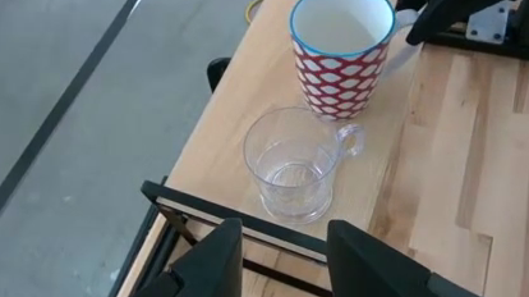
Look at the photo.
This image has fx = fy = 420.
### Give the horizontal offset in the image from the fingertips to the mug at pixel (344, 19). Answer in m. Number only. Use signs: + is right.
0.07

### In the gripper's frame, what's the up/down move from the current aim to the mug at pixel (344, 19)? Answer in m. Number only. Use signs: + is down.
-0.05

